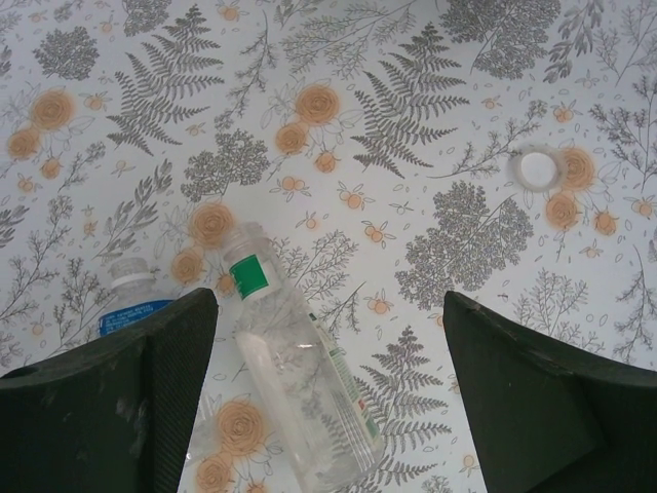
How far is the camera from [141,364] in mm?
93

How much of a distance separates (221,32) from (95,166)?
176 millimetres

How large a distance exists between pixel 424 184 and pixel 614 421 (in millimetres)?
312

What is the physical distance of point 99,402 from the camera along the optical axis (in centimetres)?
7.6

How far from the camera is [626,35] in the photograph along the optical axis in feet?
1.239

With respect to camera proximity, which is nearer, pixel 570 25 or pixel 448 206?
pixel 448 206

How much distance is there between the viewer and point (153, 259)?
1.161ft

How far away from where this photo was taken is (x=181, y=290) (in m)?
0.349

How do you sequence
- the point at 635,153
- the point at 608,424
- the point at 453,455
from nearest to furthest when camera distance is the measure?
the point at 608,424, the point at 453,455, the point at 635,153

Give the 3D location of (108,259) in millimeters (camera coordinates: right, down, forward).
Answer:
(-192, 11, 355)

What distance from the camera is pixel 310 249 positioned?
0.352m

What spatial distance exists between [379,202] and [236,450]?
24.0 centimetres

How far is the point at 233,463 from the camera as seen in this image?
0.325 metres

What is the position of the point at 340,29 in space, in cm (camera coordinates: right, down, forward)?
(1.5, -21.0, 38.6)

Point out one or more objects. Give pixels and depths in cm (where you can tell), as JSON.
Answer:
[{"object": "loose white cap", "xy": [537, 169], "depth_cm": 35.7}, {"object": "blue-labelled bottle", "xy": [128, 308], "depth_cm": 28.7}, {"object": "bench", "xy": [431, 63], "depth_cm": 37.8}, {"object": "slim clear bottle", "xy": [298, 391]}]

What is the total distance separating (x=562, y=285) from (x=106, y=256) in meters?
0.399

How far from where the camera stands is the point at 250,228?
32.8 cm

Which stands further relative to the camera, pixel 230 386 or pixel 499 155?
pixel 499 155
